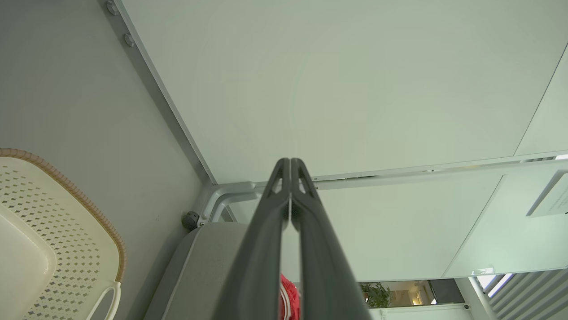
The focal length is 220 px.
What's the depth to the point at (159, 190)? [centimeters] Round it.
67 cm
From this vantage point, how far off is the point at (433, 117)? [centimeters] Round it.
65 cm
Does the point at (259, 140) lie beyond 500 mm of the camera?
Yes
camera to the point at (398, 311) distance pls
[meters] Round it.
3.24 m
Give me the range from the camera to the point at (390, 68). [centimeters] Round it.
57 cm
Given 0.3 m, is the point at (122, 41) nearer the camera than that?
No
